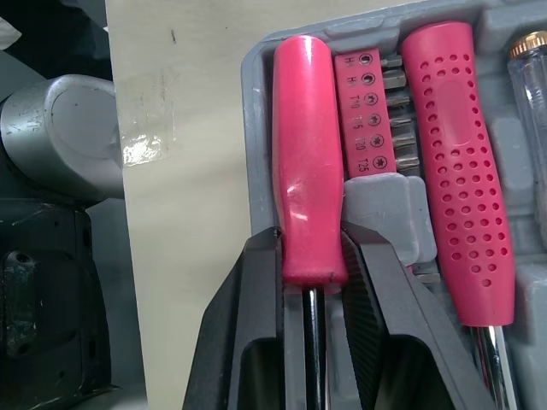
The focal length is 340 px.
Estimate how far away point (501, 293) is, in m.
0.10
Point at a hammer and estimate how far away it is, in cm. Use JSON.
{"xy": [449, 154], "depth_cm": 10.9}
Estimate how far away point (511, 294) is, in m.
0.10
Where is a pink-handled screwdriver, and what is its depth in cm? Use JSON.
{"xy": [309, 171], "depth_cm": 9.3}
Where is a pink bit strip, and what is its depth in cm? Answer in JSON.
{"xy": [372, 111], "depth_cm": 11.8}
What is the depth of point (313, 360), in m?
0.08
